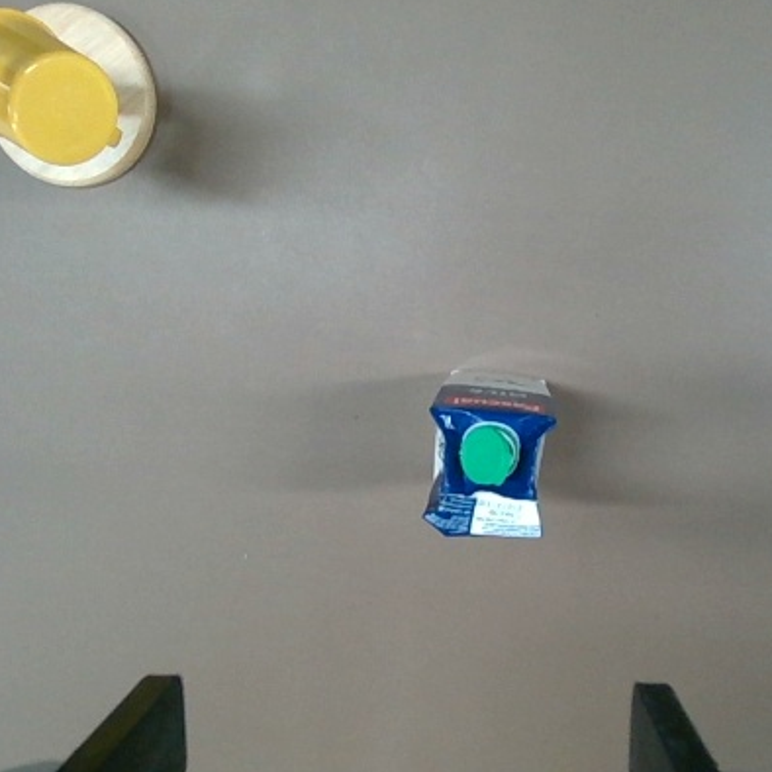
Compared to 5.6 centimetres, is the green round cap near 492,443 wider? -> No
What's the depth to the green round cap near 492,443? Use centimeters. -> 40.7 centimetres
